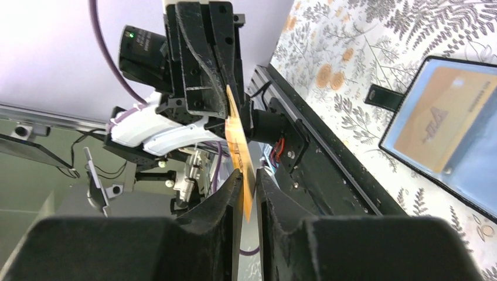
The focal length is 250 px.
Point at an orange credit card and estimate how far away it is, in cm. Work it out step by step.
Location: (458, 91)
Edges: (416, 161), (469, 71)
Size in the image = √((469 - 416)² + (161 - 71)²) = 104 px
Real size ≈ 8.5 cm
Distance = focal length · real size / size in the image = 250 · 8.5 / 104 = 20.4 cm
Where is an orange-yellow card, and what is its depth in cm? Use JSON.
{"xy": [233, 130], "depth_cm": 17.3}
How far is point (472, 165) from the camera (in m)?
0.193
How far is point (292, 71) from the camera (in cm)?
52.9
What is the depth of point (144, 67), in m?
0.307
